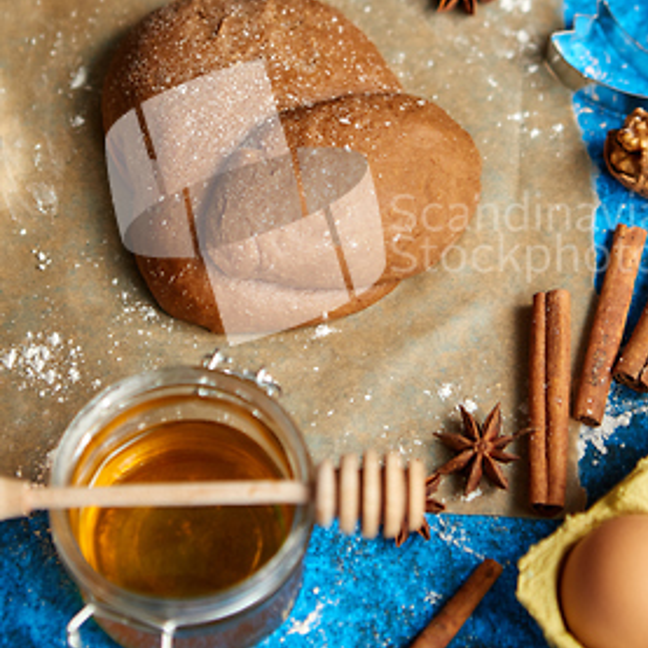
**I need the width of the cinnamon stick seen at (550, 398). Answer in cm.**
about 1.5 centimeters

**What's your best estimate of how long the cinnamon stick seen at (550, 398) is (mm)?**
about 83 millimeters

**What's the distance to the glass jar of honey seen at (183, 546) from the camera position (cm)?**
about 48.8 centimeters

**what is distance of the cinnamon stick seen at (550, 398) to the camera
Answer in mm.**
about 540 millimeters

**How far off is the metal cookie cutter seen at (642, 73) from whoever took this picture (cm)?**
about 59.9 centimeters

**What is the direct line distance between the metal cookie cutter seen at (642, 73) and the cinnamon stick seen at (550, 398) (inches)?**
about 5.8 inches

